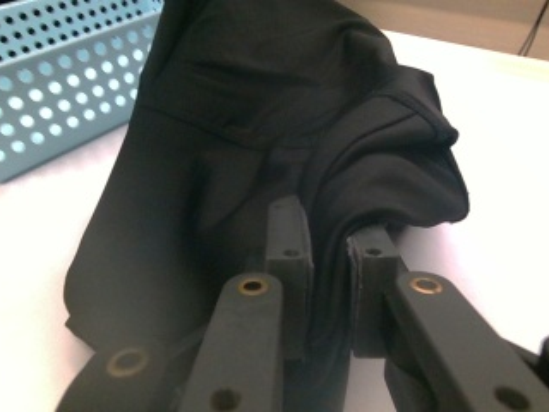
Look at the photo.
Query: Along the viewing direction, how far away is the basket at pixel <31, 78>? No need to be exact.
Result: The picture puts the basket at pixel <31, 78> at a depth of 28 cm.
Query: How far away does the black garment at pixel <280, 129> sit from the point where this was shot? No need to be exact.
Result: The range from the camera to the black garment at pixel <280, 129> is 16 cm.
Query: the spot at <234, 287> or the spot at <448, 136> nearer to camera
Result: Looking at the spot at <234, 287> and the spot at <448, 136>, the camera sits closer to the spot at <234, 287>.
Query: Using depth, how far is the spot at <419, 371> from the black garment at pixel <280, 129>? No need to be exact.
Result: The vector from the spot at <419, 371> to the black garment at pixel <280, 129> has a length of 12 cm.
